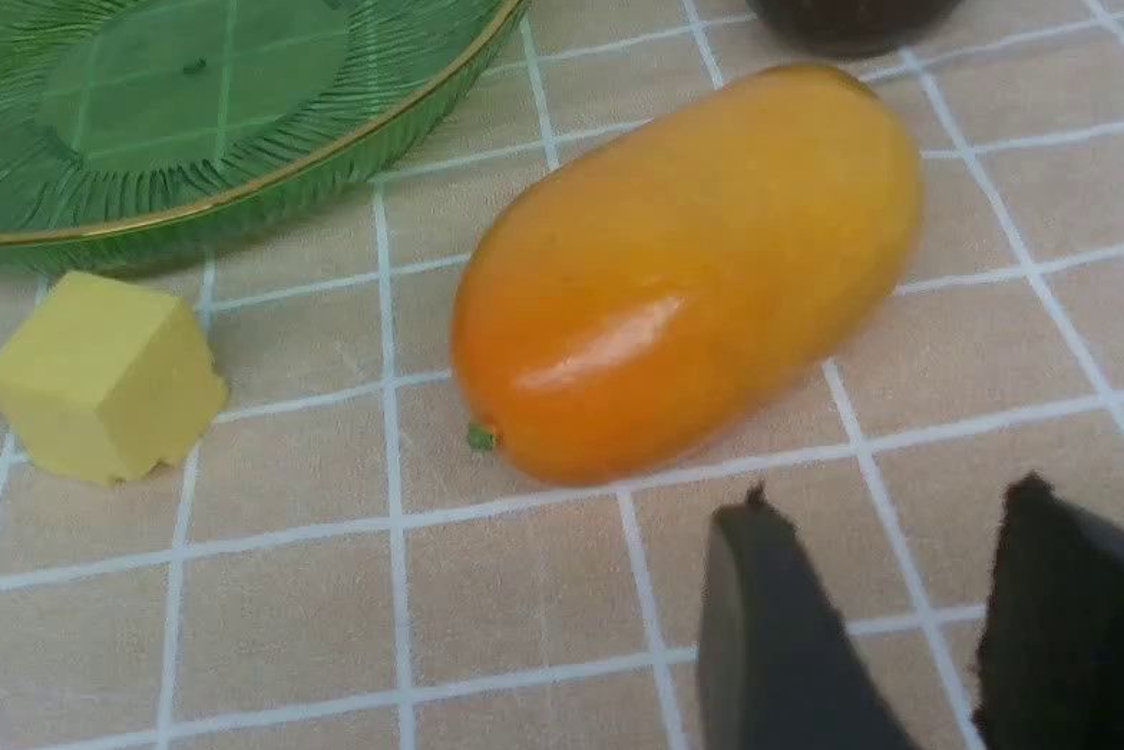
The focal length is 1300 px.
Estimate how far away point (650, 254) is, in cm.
24.6
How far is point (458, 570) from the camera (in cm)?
26.4
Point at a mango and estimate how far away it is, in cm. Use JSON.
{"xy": [684, 276], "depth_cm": 24.2}
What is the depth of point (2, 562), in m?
0.297
